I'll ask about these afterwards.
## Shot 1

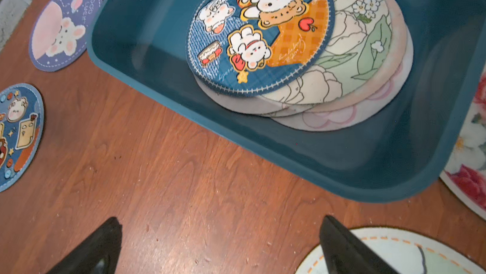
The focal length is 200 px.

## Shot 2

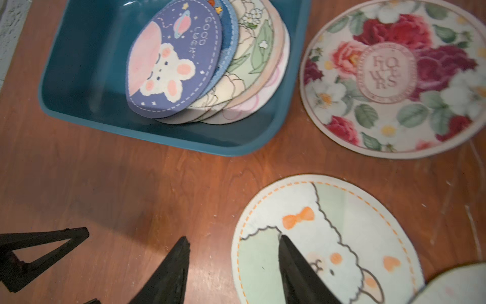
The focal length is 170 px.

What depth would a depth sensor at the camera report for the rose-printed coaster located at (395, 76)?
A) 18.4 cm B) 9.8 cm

A

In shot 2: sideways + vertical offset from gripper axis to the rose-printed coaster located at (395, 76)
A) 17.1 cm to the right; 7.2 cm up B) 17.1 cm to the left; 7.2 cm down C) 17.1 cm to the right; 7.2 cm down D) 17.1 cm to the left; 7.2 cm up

A

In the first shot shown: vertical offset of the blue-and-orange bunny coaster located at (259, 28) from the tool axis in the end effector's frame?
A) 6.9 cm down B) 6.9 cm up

B

